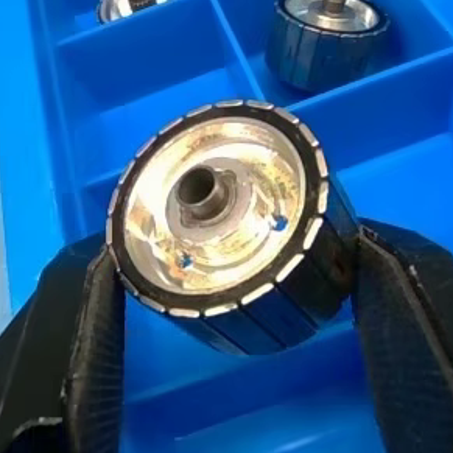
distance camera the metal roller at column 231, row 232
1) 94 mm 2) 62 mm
1)

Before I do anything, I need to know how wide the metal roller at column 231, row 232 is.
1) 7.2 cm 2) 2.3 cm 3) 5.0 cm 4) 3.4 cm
4)

